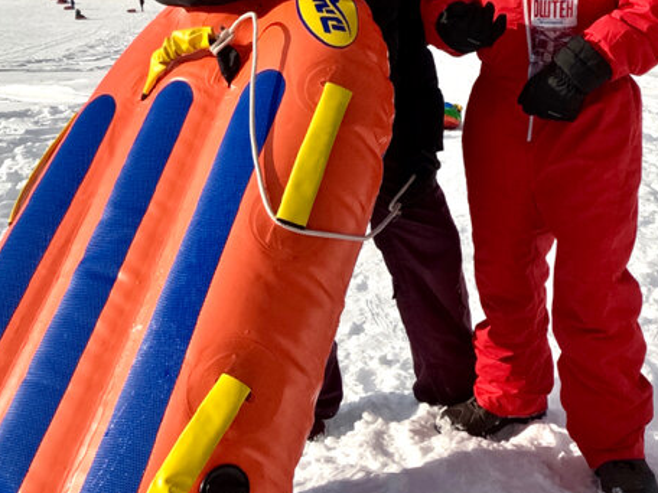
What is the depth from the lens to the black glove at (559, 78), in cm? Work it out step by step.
Edge pixels: (593, 44), (531, 115)
True size across the view ≈ 25.2 cm
Apparent size = √((593 − 531)² + (115 − 44)²) = 94 px
Focal length ≈ 840 px
Depth = focal length × true size / apparent size = 840 × 25.2 / 94 = 225.2 cm
